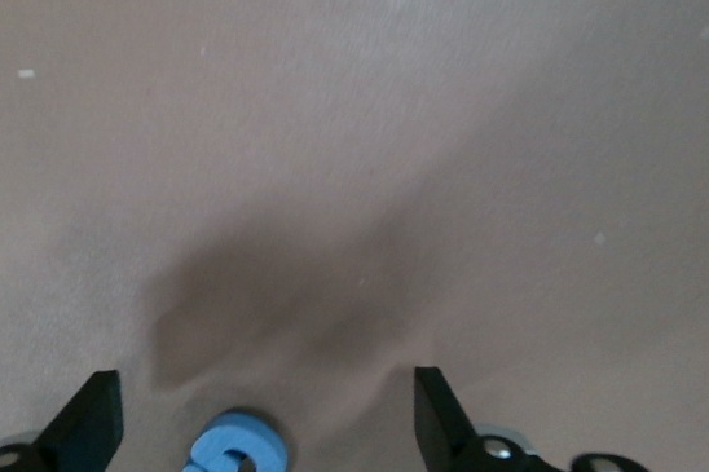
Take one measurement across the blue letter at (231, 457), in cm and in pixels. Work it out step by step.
Real size: about 3.1 cm
Edge pixels: (189, 457), (287, 457)
Size in pixels = 287 - 189 = 98 px
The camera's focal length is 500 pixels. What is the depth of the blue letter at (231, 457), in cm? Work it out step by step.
Depth = focal length * real size / size in pixels = 500 * 3.1 / 98 = 15.8 cm
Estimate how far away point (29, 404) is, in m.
0.165
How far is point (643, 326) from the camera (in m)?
0.153
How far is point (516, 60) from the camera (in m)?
0.147
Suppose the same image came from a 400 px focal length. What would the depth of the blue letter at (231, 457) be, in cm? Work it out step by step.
Depth = focal length * real size / size in pixels = 400 * 3.1 / 98 = 12.7 cm
